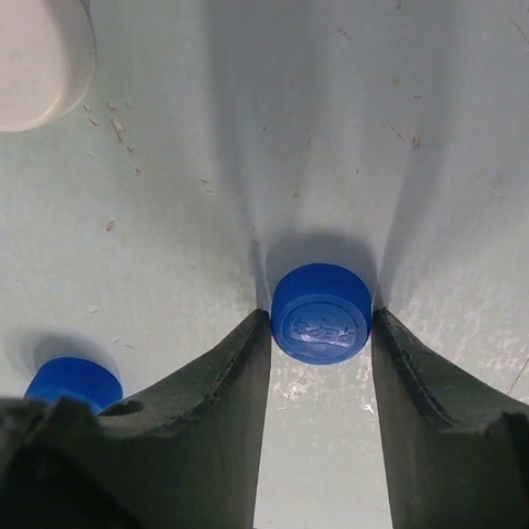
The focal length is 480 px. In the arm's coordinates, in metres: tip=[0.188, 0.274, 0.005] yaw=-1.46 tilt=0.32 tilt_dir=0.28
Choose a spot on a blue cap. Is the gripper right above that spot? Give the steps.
Blue cap: pixel (320, 319)
Where the gripper would land: (320, 322)
Gap right in the image ≈ 0.001 m
Gap up in the image ≈ 0.010 m
Image right, in the arm's axes = (cos(yaw), sin(yaw)) = (cos(-1.46), sin(-1.46)) = (0.111, -0.994)
Image up, in the arm's axes = (-sin(yaw), cos(yaw)) = (0.994, 0.111)
Move = gap right × image right + gap up × image up = 0.001 × (0.111, -0.994) + 0.010 × (0.994, 0.111) = (0.010, 0.000) m
Target = tip + move = (0.188, 0.274) + (0.010, 0.000) = (0.198, 0.274) m
Distance to move = √(0.010² + 0.000²) = 0.010 m
Lined up (within 0.02 m)? 0.010 < 0.02, so yes
